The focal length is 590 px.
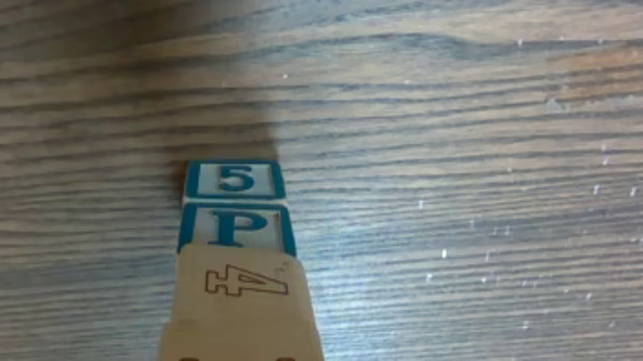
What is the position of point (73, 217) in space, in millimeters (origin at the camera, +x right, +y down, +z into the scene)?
(-85, 13, 193)

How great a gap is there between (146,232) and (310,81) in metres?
0.076

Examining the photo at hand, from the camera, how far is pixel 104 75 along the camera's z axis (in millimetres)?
176

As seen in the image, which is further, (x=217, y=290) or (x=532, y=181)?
(x=532, y=181)

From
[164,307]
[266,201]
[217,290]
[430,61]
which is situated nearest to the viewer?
[217,290]

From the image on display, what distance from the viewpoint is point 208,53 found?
17.9cm

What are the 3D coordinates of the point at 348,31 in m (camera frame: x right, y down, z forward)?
(0.007, -0.044, 0.184)

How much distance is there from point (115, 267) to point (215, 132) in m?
0.063

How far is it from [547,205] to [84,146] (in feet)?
0.519

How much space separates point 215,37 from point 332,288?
0.100m

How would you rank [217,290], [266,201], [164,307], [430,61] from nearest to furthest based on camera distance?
[217,290]
[266,201]
[430,61]
[164,307]

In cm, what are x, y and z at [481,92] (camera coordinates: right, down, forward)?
(4.9, -2.7, 19.8)

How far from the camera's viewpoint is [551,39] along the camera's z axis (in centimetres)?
19.4

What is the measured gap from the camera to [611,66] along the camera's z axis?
0.659ft

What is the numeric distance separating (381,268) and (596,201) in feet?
0.250

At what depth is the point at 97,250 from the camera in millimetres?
200

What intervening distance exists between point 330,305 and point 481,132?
0.265 ft

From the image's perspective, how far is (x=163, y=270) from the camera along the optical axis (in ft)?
0.678

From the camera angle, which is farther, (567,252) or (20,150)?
(567,252)

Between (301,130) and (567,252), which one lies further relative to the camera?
(567,252)

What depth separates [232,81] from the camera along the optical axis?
184 mm

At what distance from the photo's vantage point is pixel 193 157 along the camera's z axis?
0.191 meters

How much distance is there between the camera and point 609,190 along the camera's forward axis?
0.219 m
